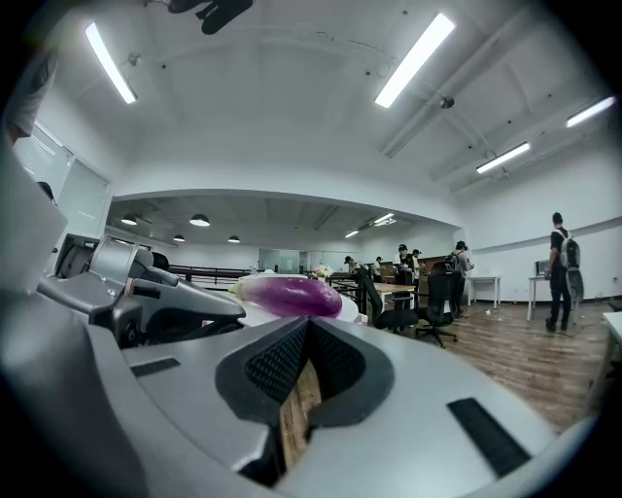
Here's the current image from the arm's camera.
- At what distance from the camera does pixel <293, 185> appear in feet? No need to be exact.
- approx. 7 ft
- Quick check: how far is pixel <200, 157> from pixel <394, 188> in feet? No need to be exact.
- approx. 11 ft
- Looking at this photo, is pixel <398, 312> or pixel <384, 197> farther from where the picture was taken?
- pixel <384, 197>
